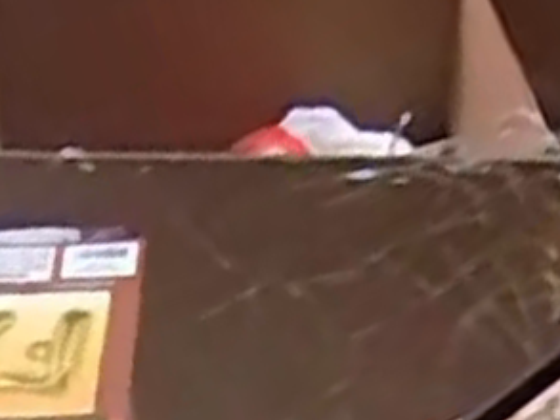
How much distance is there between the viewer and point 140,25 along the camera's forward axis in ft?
4.417

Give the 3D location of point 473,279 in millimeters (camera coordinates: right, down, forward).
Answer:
(137, 50, 1059)

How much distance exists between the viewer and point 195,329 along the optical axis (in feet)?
3.482

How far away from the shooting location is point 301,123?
52.46 inches

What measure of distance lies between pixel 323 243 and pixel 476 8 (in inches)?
11.31

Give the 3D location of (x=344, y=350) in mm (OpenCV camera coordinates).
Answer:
(48, 106, 1101)

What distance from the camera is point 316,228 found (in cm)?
102.2

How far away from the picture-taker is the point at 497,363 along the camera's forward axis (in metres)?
1.101

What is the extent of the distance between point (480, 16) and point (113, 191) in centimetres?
35.9

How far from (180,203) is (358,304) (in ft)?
0.536

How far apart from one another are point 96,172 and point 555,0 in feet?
1.951

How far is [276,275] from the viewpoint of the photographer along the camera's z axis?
40.75 inches

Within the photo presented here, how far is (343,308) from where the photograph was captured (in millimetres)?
1073

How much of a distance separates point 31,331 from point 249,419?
1.825ft

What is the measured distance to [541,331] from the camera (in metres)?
1.084

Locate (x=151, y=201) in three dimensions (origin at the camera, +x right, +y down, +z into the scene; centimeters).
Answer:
(-8.8, -0.6, 99.0)

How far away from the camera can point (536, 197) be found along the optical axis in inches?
40.92
